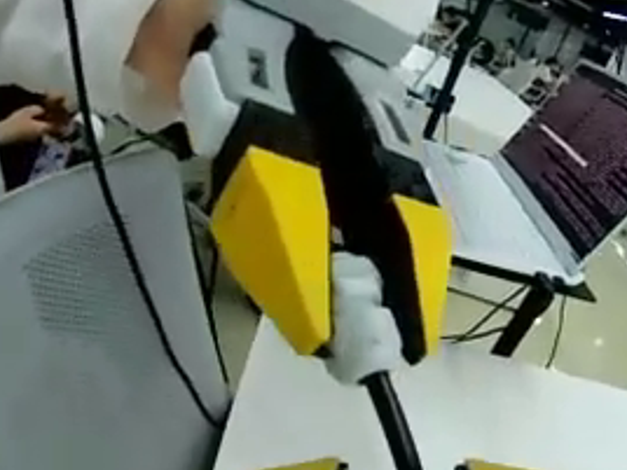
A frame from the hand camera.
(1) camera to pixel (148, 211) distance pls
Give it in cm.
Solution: 31.6 cm
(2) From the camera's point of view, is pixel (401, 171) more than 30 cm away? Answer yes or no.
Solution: no
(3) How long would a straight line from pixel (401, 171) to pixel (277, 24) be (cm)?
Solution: 7.6 cm
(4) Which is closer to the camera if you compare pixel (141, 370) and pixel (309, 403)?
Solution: pixel (141, 370)
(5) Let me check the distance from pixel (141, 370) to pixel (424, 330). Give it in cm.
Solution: 25.4 cm
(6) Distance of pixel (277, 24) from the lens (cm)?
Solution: 17.3 cm
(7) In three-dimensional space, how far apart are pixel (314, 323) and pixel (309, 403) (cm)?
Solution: 37.9 cm
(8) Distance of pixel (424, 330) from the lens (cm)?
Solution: 11.8 cm
